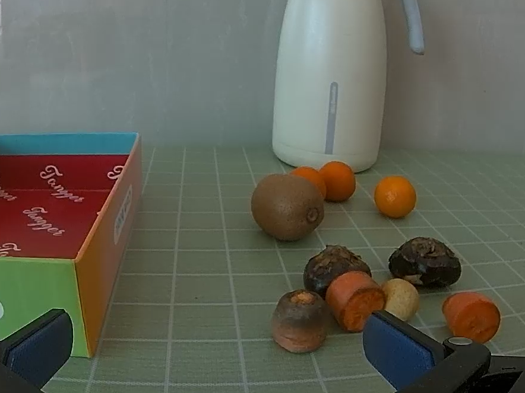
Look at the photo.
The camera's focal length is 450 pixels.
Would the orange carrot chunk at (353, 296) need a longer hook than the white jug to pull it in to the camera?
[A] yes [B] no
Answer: [B] no
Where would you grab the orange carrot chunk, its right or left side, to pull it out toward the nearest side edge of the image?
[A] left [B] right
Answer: [B] right
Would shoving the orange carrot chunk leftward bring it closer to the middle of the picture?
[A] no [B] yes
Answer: [B] yes
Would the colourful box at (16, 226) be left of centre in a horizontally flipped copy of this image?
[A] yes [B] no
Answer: [B] no
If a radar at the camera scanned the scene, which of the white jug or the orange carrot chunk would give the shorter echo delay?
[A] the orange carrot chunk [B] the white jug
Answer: [A] the orange carrot chunk
